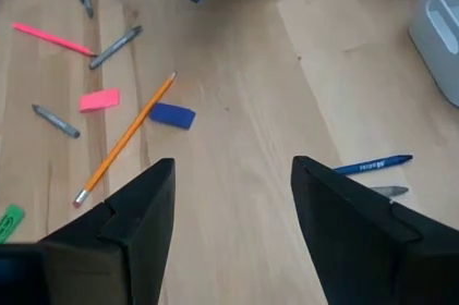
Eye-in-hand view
Which way, left or right, should you tell someone standing behind the camera and facing the same way to turn so the grey crayon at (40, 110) is straight ahead?
1. left 2. right
Answer:
1.
If horizontal pixel positions are counted from the image's left edge, is the grey crayon's value smaller or larger than the gripper's?
1. smaller 2. larger
Answer:
1.
